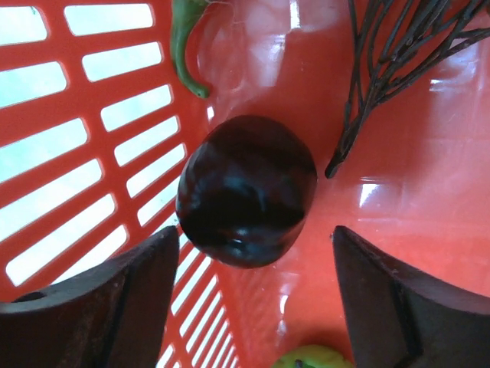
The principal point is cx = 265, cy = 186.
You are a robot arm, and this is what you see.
What are the coordinates, in centimetres, of the dark branching sprig in a camera-centered frame with axes x right, y down, z forward?
(5.3, -5.3, 10.6)
